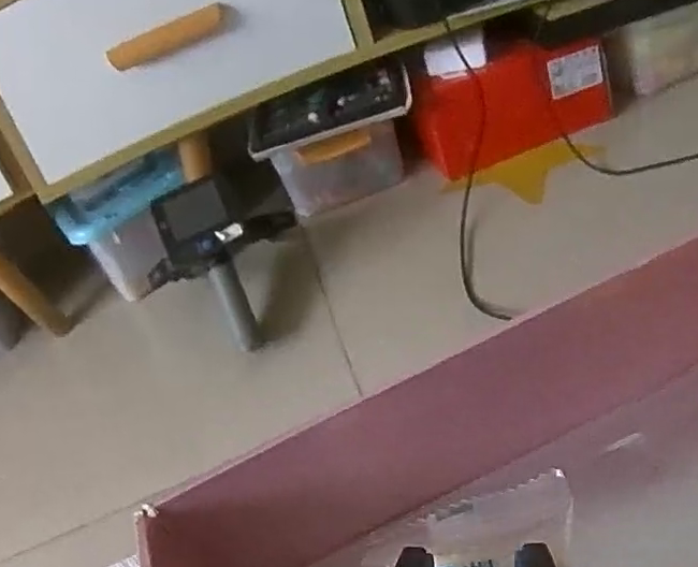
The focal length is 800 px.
**From this vantage point, how far off is the point at [423, 337]?
1) 2.328 m 2) 1.330 m 3) 0.760 m 4) 4.074 m**
3

**how far is it the point at [423, 337] to the point at [280, 134]
1) 0.290 m 2) 0.151 m 3) 0.079 m 4) 0.555 m**
1

**The point at [56, 324] and the point at [271, 14]: which is further from the camera?
1) the point at [271, 14] 2) the point at [56, 324]**
2

**Guess how far the point at [274, 185] is from the lens.
1) 0.956 m 2) 1.481 m 3) 0.618 m 4) 0.399 m**
1

**At what distance from the camera does the point at [280, 134] appear?
1) 0.882 m 2) 1.882 m**
1

**Estimate how far from the lens the point at [633, 465] is.
1) 0.068 m 2) 0.195 m 3) 0.115 m**
2

